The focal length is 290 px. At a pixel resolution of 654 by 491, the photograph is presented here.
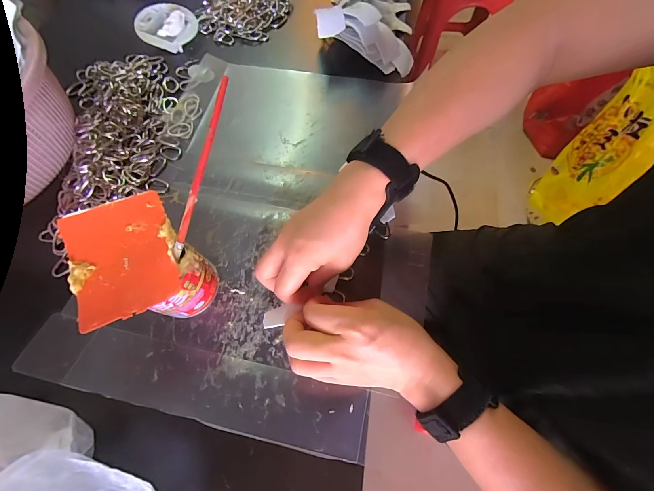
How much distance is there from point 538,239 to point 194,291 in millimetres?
389

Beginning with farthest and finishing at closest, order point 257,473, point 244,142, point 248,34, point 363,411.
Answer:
point 248,34 > point 244,142 > point 257,473 > point 363,411

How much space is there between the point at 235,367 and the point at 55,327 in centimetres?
17.7

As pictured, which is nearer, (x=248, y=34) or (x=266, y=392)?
(x=266, y=392)

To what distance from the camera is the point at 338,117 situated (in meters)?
0.392

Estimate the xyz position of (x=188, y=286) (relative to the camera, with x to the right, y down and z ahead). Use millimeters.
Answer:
(-117, 35, 250)

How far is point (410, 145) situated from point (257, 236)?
0.594ft

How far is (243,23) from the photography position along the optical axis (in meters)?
0.452

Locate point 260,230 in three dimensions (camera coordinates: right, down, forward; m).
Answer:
(-0.073, -0.017, 0.323)

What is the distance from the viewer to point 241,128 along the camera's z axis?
0.383 m

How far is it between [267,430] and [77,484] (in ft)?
0.415

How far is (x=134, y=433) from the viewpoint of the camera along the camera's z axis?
0.286 m

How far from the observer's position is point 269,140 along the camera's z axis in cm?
37.4

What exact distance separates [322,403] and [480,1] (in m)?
1.466

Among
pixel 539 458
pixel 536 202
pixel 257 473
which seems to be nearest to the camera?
pixel 539 458

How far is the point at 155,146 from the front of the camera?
373 mm

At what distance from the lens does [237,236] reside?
1.063 ft

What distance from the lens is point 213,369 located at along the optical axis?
27.1 cm

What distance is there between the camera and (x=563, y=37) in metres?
0.207

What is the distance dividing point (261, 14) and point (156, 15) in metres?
0.161

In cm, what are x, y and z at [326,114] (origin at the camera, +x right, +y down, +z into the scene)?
(0.0, -17.3, 39.0)

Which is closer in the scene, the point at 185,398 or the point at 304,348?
the point at 304,348

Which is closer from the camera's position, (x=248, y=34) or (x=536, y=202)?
(x=248, y=34)
